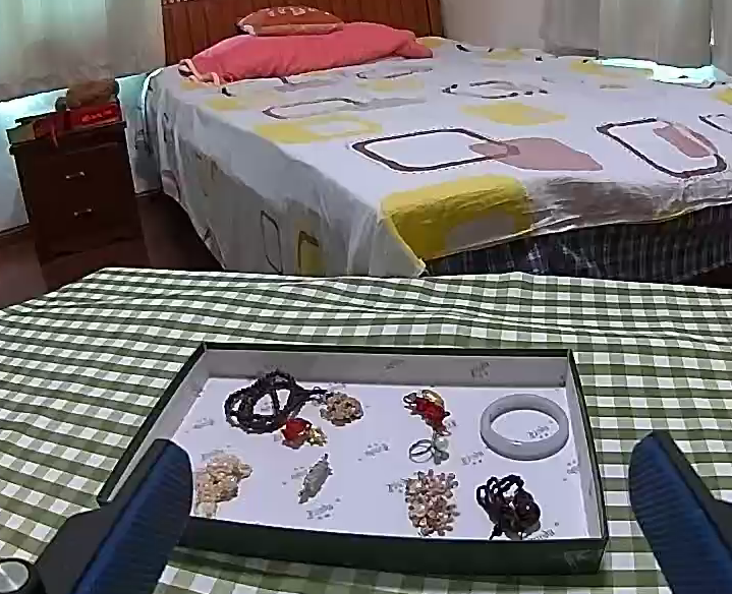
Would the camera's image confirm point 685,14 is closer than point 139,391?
No

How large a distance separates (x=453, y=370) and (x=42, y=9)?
2412mm

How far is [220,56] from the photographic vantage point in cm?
221.0

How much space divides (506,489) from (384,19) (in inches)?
110.36

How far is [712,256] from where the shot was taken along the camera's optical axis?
1083 millimetres

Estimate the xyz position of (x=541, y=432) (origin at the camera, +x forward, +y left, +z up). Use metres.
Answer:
(0.461, -0.134, -0.105)

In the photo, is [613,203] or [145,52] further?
[145,52]

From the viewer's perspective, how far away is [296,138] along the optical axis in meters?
1.100

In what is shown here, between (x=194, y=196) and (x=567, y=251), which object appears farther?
(x=194, y=196)

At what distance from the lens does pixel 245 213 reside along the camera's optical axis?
1.250m

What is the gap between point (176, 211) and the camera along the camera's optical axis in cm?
254.5

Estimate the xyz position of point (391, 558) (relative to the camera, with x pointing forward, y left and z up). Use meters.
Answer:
(0.351, -0.014, -0.157)

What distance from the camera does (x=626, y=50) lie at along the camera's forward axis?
1.842 metres

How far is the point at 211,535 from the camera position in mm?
368

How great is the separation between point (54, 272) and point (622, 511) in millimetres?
2216

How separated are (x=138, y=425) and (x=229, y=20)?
238.9 cm

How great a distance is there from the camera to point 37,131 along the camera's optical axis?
202.5cm

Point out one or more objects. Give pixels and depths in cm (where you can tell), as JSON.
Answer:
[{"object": "shallow dark-green tray", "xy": [383, 556], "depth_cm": 35.1}, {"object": "white bangle", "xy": [525, 425]}, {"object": "dark bead bracelet", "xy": [273, 397]}, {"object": "silver brooch", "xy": [316, 478], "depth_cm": 43.6}]
